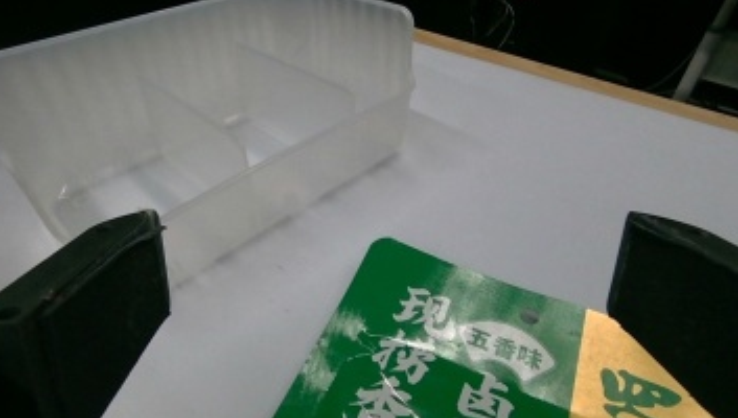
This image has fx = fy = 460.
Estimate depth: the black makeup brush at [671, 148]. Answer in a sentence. I can't spot any black makeup brush.
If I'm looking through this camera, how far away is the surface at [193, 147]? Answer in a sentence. It's 0.270 metres away.
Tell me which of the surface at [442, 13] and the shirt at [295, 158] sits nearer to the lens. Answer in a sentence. I can't spot any shirt.
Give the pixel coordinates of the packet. [469, 377]
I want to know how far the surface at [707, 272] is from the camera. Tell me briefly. Around 0.074 metres.
